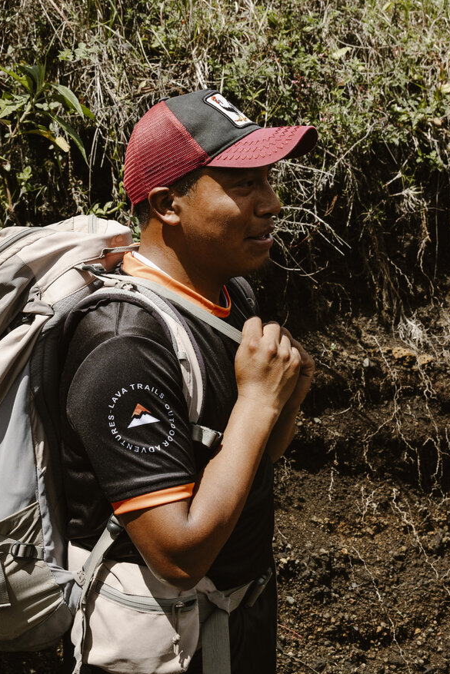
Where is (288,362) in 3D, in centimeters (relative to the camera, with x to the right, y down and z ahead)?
(15, 6, 157)

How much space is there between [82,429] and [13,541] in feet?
1.29

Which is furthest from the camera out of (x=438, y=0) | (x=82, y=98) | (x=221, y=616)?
(x=438, y=0)

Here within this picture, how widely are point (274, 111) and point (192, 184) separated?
191cm

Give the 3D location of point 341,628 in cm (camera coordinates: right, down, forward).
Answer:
(58, 144, 335)

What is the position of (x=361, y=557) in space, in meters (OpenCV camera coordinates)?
(0.70, 1.12, 3.43)

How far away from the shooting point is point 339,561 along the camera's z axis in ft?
11.1

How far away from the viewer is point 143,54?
3.38m

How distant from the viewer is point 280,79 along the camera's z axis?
3.35 metres

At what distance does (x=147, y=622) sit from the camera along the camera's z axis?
1480mm

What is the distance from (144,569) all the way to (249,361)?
52cm

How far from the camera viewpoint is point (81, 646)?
1533 millimetres

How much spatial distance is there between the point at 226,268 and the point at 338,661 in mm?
2457

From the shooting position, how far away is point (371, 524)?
349 cm

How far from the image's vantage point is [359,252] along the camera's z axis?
3585 mm

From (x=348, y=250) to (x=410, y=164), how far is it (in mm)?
596

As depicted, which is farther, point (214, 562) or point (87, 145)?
point (87, 145)

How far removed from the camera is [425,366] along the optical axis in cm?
352

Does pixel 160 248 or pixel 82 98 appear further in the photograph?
pixel 82 98

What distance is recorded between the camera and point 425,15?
13.3 feet

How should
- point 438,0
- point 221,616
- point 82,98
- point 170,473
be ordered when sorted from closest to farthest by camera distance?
point 170,473, point 221,616, point 82,98, point 438,0

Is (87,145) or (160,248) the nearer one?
(160,248)

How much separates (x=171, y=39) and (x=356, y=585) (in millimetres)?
2990
